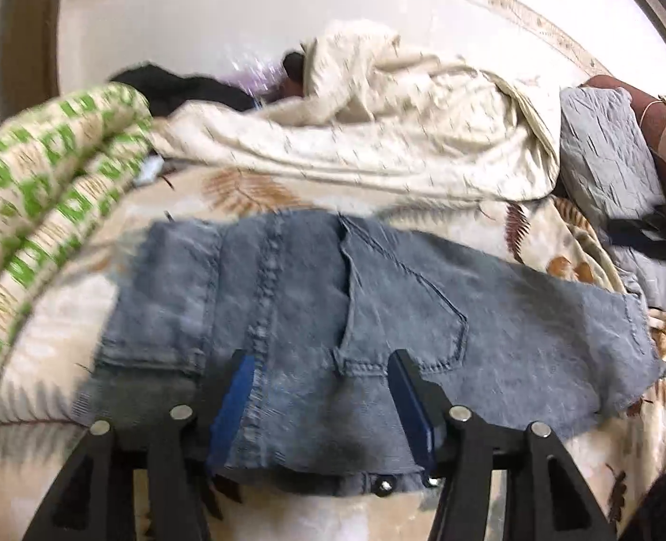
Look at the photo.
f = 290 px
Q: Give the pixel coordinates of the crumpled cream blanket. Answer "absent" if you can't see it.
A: (371, 133)
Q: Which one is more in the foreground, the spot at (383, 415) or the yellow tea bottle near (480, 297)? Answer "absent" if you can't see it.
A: absent
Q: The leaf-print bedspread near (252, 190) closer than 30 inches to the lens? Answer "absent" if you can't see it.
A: yes
